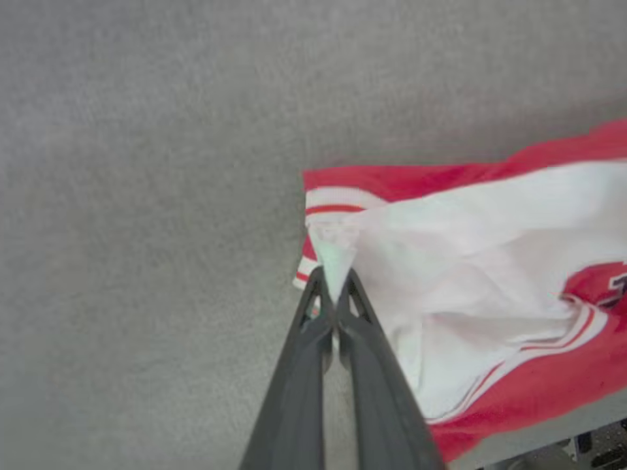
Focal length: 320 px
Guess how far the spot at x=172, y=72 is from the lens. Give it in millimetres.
181 mm
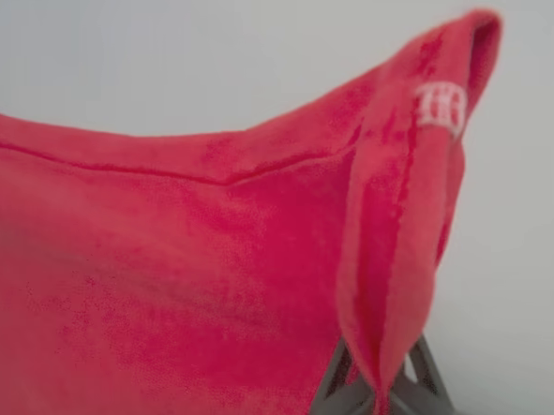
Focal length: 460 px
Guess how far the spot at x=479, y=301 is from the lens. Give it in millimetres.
409 mm
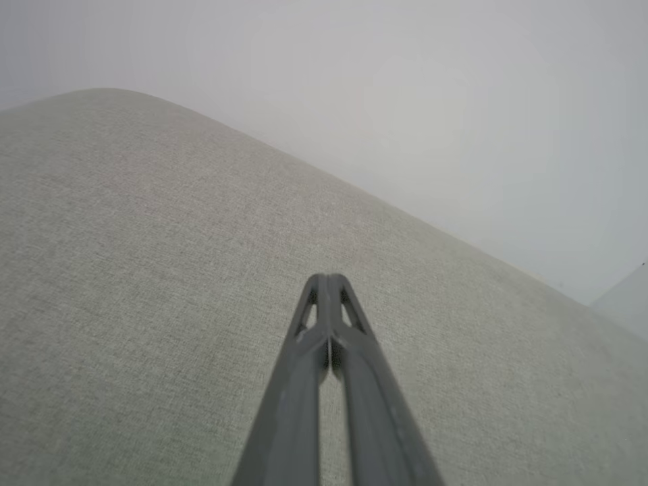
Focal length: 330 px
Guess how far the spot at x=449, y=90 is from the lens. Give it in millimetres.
535 mm
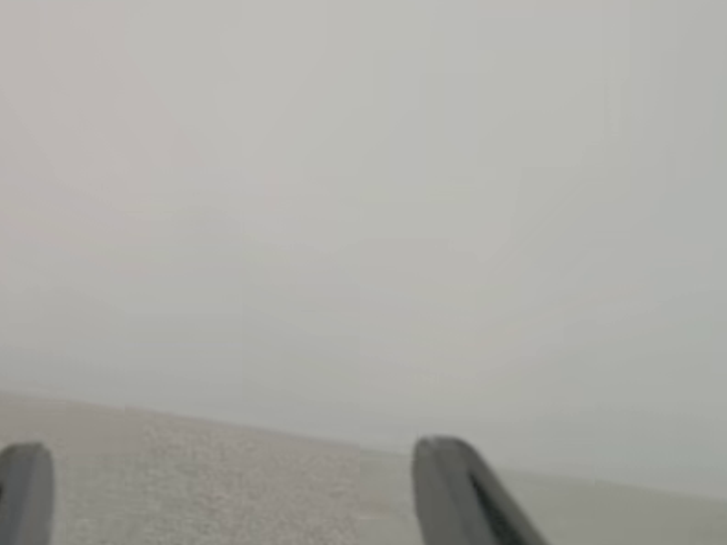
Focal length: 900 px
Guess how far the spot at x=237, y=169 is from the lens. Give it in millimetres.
520 mm
